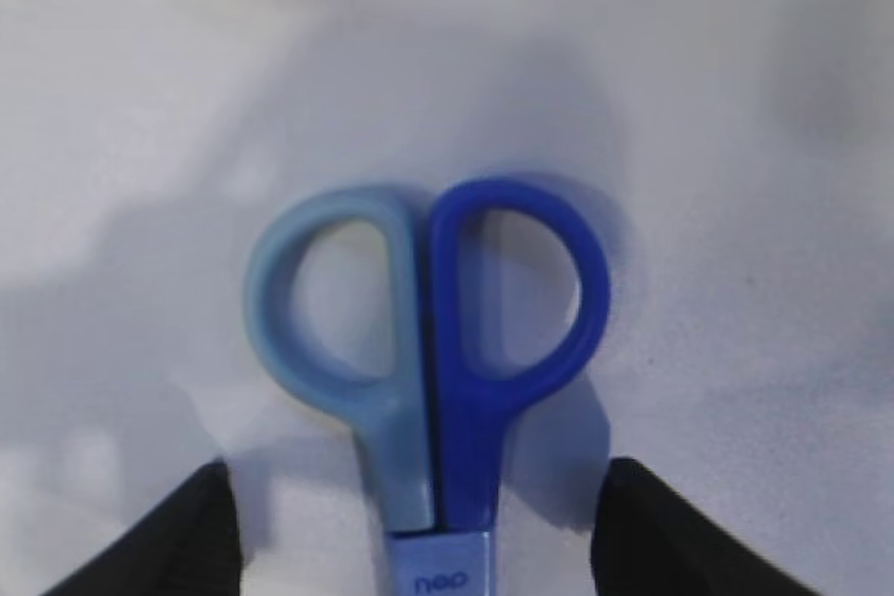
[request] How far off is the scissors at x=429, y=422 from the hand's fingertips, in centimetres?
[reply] Distance from the claw tips to the scissors at x=429, y=422 is estimated at 1.5 centimetres.
